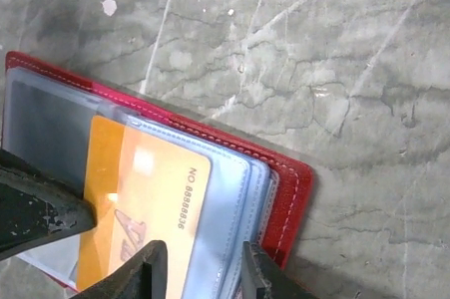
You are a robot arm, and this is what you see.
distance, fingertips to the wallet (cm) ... 3.1
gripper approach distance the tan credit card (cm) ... 3.3
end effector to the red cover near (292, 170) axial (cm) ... 1.6
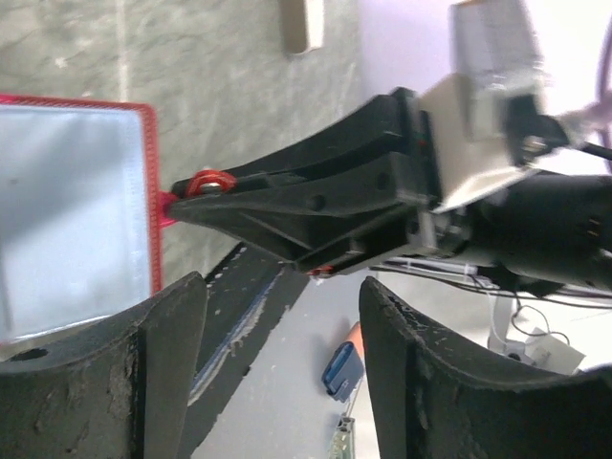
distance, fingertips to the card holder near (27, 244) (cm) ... 10.7
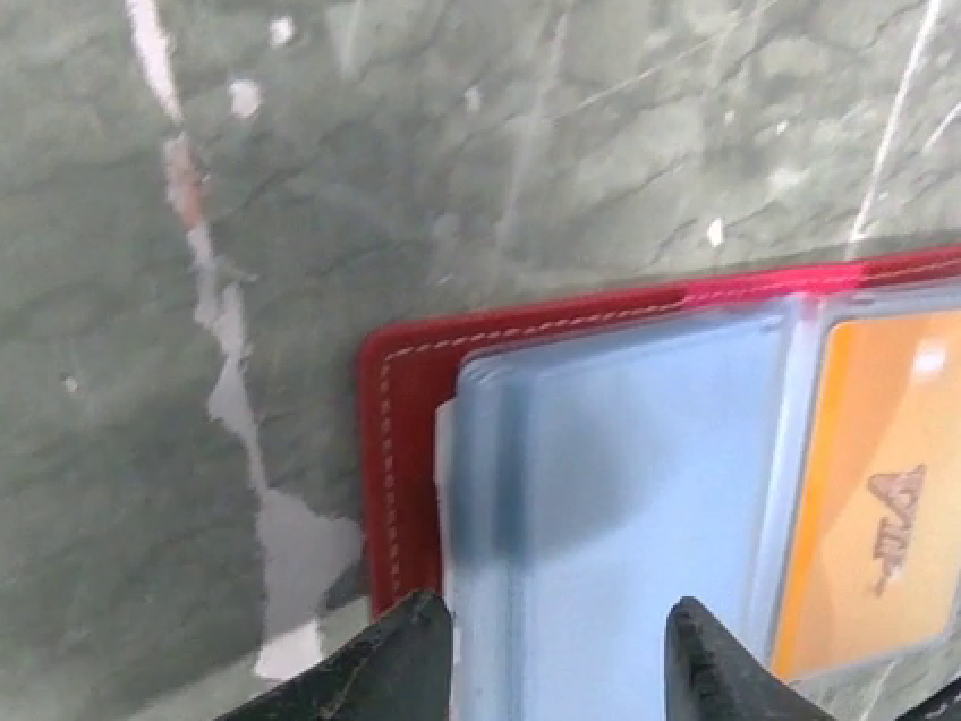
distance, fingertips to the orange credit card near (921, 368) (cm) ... 9.7
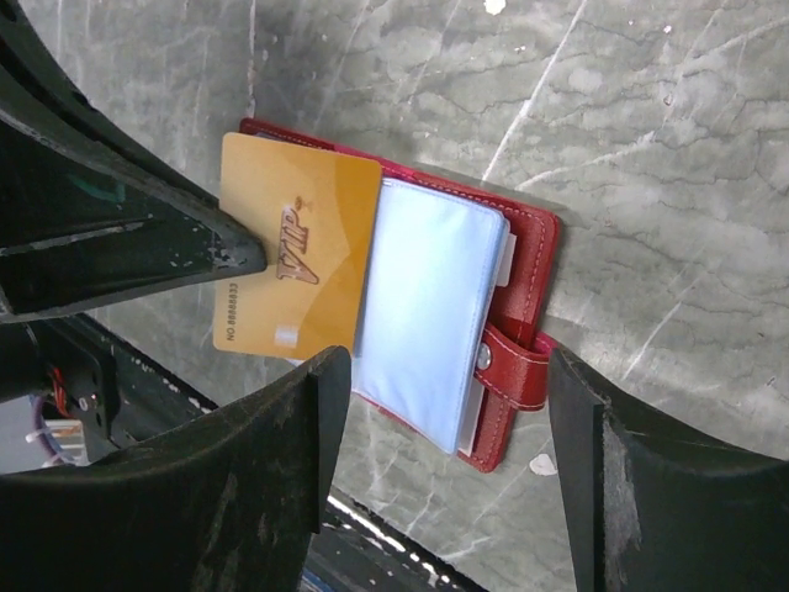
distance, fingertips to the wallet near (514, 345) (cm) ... 3.6
